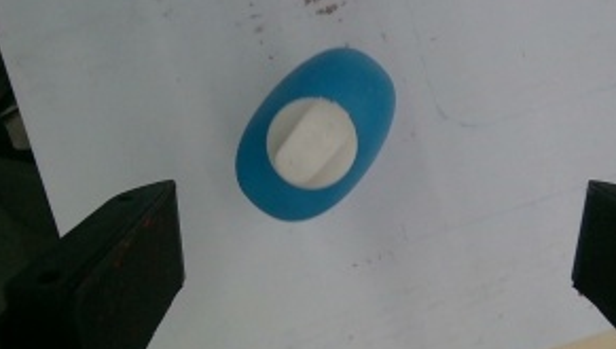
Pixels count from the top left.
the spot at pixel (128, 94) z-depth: 0.347 m.
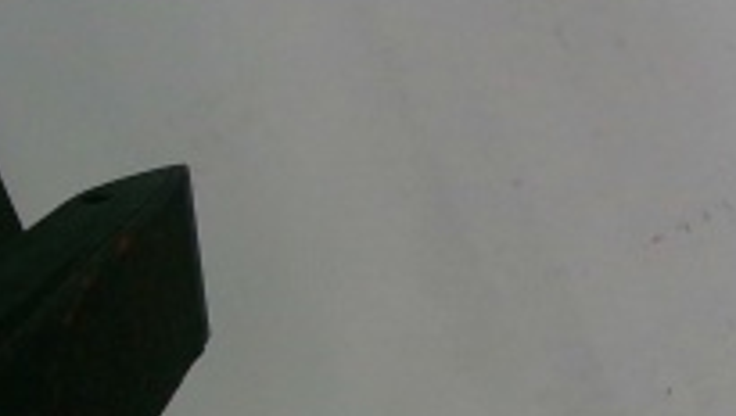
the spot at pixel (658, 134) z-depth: 0.277 m.
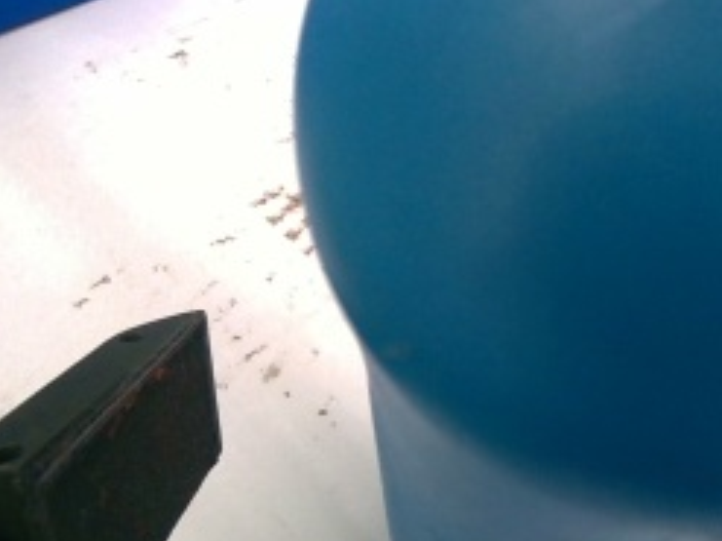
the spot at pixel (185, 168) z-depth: 0.278 m.
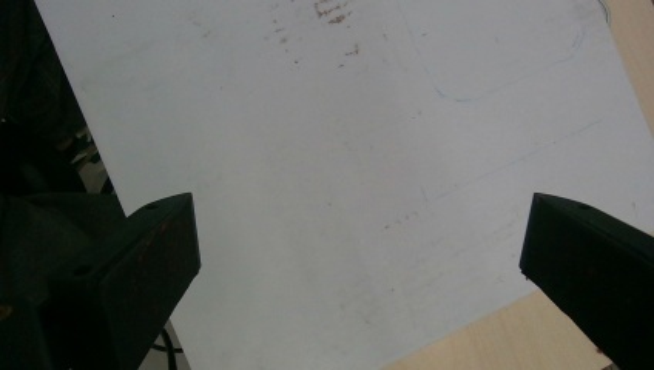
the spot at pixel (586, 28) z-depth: 0.340 m.
